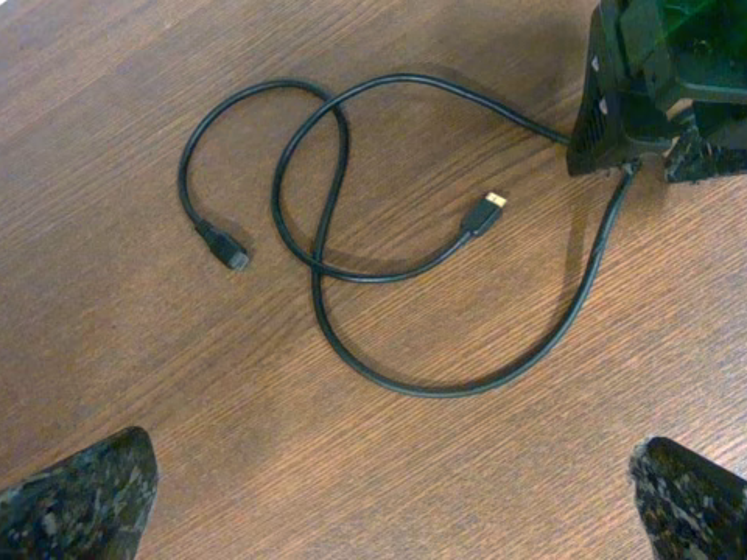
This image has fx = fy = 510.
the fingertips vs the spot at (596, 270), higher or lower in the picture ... lower
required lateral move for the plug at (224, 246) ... left
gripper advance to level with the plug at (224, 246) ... 219 millimeters
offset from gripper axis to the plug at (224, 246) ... 113 millimeters to the left and 46 millimeters down
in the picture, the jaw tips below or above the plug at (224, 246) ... below
